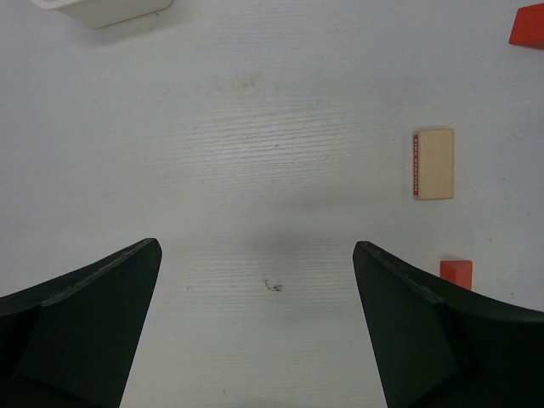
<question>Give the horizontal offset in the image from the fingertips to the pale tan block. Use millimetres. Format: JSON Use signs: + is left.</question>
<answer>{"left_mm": -143}</answer>
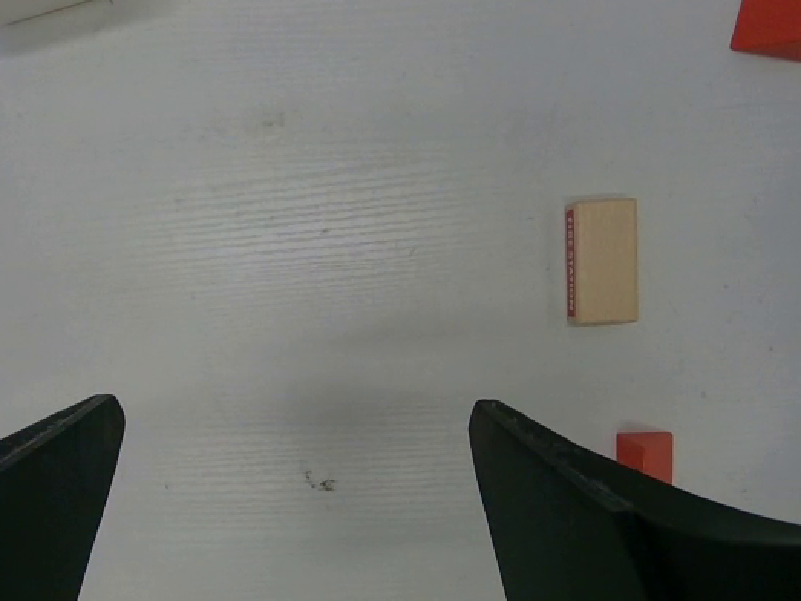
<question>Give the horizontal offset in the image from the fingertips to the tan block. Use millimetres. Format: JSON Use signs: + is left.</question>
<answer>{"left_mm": -139}</answer>
